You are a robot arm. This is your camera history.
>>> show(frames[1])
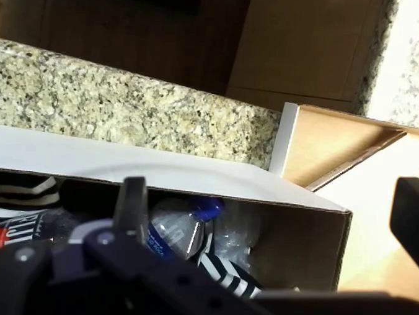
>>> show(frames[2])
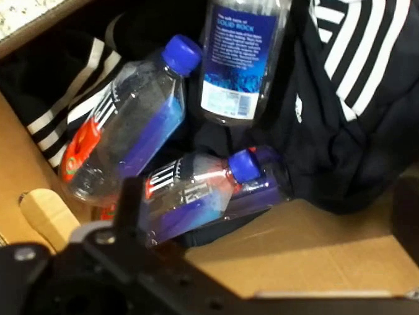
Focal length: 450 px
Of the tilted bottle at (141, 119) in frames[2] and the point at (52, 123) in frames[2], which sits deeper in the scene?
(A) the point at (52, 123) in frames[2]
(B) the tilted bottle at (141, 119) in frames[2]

A

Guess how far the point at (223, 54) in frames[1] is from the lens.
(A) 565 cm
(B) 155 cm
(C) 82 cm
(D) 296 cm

B

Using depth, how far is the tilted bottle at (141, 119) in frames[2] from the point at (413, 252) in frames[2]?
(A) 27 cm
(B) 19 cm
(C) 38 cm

A

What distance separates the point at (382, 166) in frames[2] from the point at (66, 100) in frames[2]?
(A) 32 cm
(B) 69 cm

A

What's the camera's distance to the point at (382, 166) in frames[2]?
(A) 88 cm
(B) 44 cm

B

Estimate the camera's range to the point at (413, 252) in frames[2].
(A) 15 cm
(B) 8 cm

A

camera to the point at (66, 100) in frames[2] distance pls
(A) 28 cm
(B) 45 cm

B

